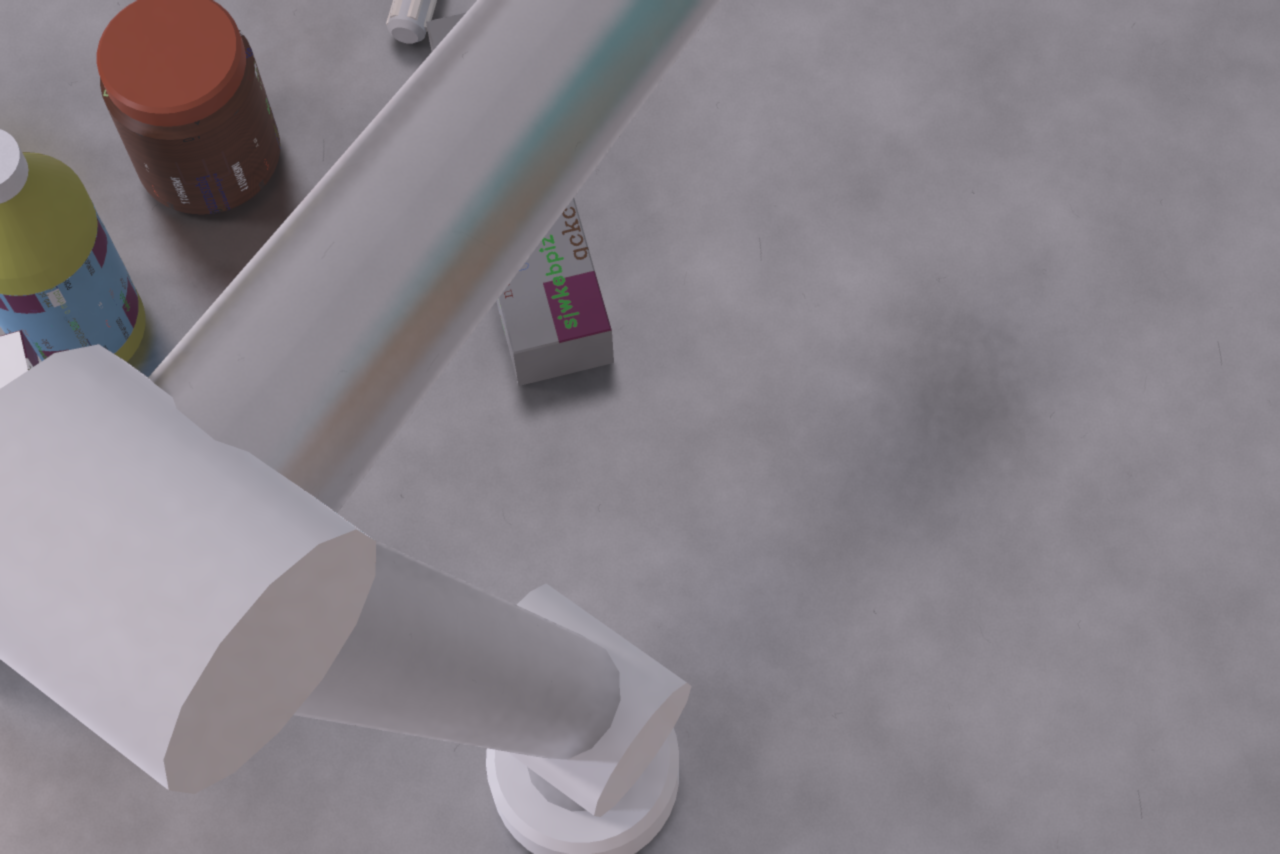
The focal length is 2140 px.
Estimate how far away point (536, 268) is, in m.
1.00
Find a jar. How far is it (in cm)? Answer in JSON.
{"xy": [188, 104], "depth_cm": 97.2}
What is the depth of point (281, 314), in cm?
44.5
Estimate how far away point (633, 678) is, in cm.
80.8
